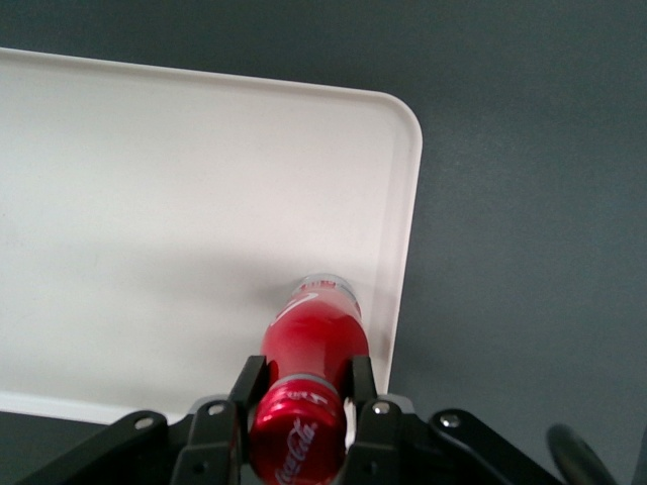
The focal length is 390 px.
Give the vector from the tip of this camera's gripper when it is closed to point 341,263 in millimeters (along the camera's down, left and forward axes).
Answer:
(-39, -19, 127)

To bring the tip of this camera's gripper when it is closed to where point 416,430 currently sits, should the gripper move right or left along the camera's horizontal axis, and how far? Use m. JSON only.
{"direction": "right", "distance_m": 0.033}

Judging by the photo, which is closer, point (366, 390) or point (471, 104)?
point (366, 390)

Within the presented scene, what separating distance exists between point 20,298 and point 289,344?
10.20 inches

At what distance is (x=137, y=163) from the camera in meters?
0.280

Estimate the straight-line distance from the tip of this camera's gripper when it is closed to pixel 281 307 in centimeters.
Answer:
13.5

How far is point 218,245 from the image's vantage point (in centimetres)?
28.4

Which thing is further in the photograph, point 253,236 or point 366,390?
point 253,236

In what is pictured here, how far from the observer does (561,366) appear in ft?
0.943

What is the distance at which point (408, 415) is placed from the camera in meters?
0.109

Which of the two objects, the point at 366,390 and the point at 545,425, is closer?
the point at 366,390

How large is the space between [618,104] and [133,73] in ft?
1.089

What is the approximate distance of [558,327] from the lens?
285mm

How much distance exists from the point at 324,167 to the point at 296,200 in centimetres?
3.1

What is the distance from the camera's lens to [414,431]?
102 mm

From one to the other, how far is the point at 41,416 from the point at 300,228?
0.814 ft

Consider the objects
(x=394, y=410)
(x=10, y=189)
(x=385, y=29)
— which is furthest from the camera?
(x=10, y=189)

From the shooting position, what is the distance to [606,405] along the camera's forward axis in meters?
0.288

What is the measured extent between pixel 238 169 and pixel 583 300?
26.9 cm

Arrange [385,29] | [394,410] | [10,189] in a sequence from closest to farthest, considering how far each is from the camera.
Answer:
[394,410]
[385,29]
[10,189]

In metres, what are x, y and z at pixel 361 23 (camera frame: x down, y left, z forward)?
(-0.146, -0.022, 0.258)

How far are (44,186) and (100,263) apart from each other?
0.068 metres

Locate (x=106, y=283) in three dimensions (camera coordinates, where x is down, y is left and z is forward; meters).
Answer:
(0.030, 0.165, 0.288)

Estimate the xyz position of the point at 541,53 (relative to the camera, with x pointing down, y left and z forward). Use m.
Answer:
(-0.127, -0.142, 0.257)

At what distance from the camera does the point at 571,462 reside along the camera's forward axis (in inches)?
11.06

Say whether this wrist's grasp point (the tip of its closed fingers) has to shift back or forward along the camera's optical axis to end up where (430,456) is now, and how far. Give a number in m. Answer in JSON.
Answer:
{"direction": "back", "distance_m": 0.059}

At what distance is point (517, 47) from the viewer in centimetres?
25.7
